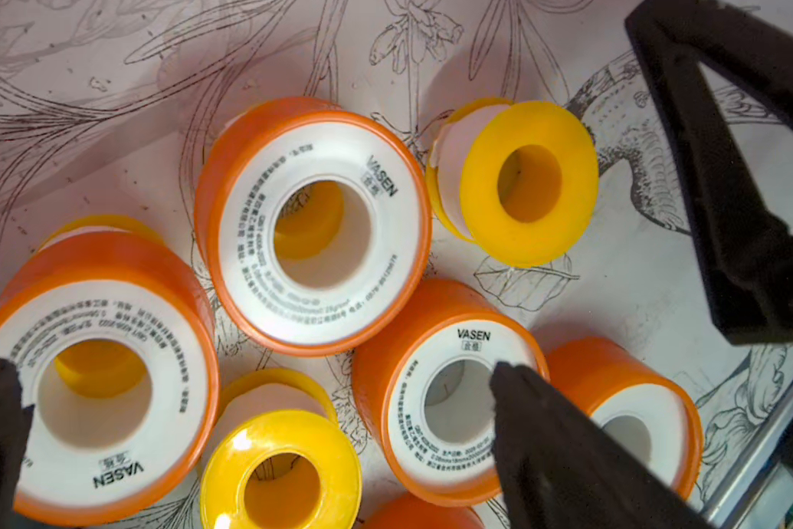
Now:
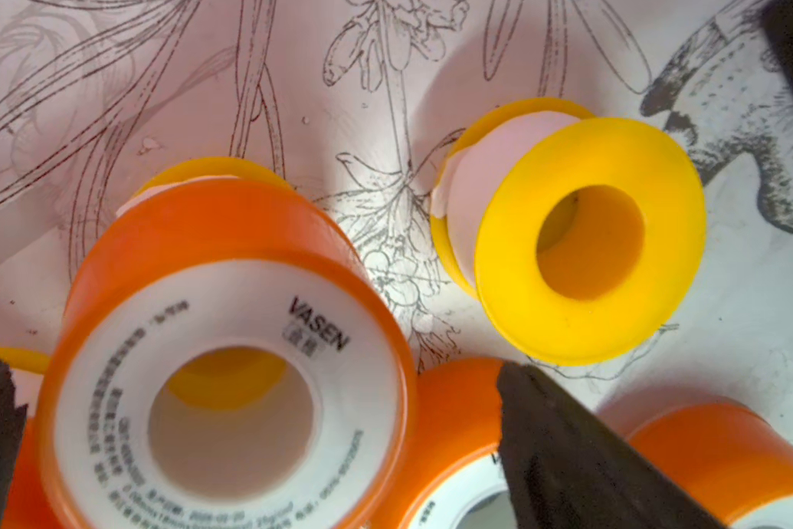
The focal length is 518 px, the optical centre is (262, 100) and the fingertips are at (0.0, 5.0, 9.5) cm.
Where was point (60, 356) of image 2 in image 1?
[229, 168]
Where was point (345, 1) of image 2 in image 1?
[389, 11]
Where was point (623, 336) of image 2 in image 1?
[546, 249]
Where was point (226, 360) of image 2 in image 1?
[312, 212]
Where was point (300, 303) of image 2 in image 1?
[374, 160]
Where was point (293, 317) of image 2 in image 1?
[368, 169]
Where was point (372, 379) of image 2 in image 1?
[406, 221]
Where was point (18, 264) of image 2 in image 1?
[145, 153]
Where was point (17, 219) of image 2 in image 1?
[151, 121]
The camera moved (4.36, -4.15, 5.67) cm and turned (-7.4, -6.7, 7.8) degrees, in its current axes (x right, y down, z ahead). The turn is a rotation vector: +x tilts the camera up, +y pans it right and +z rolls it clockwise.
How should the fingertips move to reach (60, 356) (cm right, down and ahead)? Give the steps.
In image 1: (229, 168)
Lens distortion: small
Without the rotation = (229, 168) rotated by (7.4, 6.7, -7.8) degrees = (294, 101)
Shift in y = 101 - 356 = -255 px
Pixels from centre = 101 - 100 = 1 px
Depth = (focal length * move down - pixels from centre * move ahead) / shift = (518 * (-4.15) - 1 * 5.67) / (-255) = (-2149.7 - 5.67) / (-255) = -2155.37 / (-255) = 8.5 cm
Right of the camera ≈ -3.3 cm
Down from the camera ≈ 3.9 cm
Offset = (right, down, depth) - fingertips = (-3.3, 3.9, 8.5) - (0.0, 5.0, 9.5) = (-3.3, -1.1, -1.0) cm
Would closing now pinch that exact spot? maybe
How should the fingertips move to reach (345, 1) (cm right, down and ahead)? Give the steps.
In image 1: (389, 11)
Lens distortion: small
Without the rotation = (389, 11) rotated by (7.4, 6.7, -7.8) degrees = (442, -86)
Shift in x = 442 - 345 = 97 px
Pixels from centre = 442 - 262 = 180 px
Depth = (focal length * move right - pixels from centre * move ahead) / shift = (518 * 4.36 - 180 * 5.67) / 97 = (2258.48 - 1020.6) / 97 = 1237.88 / 97 = 12.8 cm
Right of the camera ≈ 2.1 cm
Down from the camera ≈ -2.3 cm
Offset = (right, down, depth) - fingertips = (2.1, -2.3, 12.8) - (0.0, 5.0, 9.5) = (2.1, -7.3, 3.3) cm
Would closing now pinch that exact spot? no
